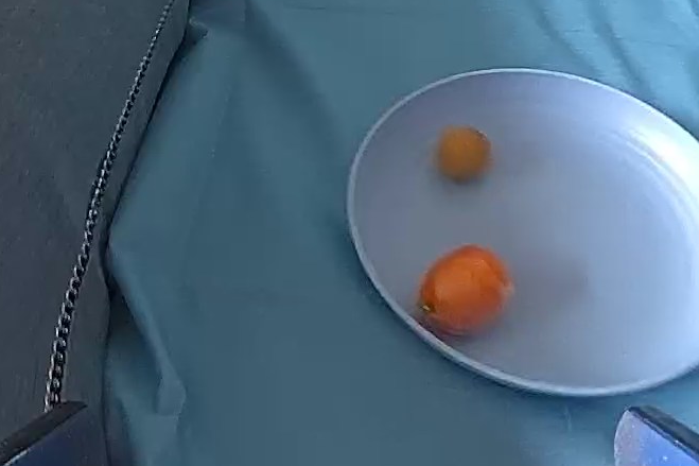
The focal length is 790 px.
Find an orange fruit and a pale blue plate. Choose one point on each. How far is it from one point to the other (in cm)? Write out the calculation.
Orange fruit: pixel (465, 291), depth ≈ 32.9 cm
Pale blue plate: pixel (617, 224), depth ≈ 38.6 cm
Gap in the image plane ≈ 9.0 cm
Depth gap = 38.6 - 32.9 = 5.7 cm
Distance = √(gap in the image plane² + depth gap²) = √(9.0² + 5.7²) = 10.7 cm
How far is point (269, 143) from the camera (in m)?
0.417
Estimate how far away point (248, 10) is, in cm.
49.4
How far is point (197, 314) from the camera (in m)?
0.338
